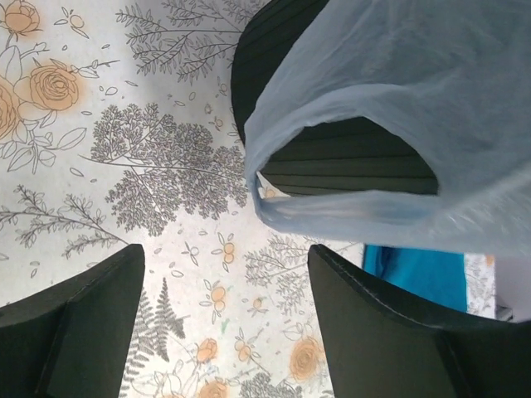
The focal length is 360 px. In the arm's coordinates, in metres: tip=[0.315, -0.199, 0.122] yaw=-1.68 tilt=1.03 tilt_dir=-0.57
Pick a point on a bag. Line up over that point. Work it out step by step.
Bag: at (457, 70)
Where the gripper would land: (131, 231)
Offset right in the picture ≈ 0.038 m
Offset up in the picture ≈ 0.061 m
Picture right, in the arm's axes = (cos(yaw), sin(yaw)) = (cos(-1.68), sin(-1.68)) = (-0.109, -0.994)
Picture up, in the arm's axes = (-sin(yaw), cos(yaw)) = (0.994, -0.109)
Move = offset right × picture right + offset up × picture up = 0.038 × (-0.109, -0.994) + 0.061 × (0.994, -0.109) = (0.056, -0.044) m
Target = tip + move = (0.315, -0.199) + (0.056, -0.044) = (0.371, -0.243) m
Length of the move = √(0.056² + (-0.044)²) = 0.071 m
Lined up before moving (within 0.02 m)? 0.071 ≥ 0.02, so no
